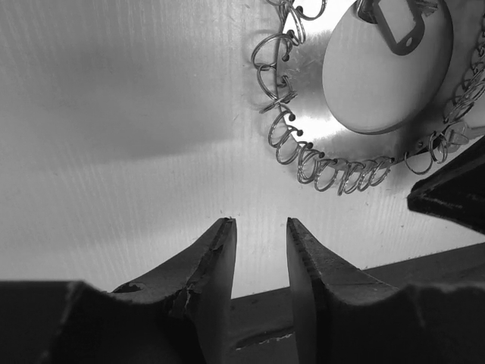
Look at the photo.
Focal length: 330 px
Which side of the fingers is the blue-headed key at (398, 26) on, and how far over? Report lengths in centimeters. right 7.1 centimetres
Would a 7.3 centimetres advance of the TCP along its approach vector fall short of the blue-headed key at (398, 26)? yes
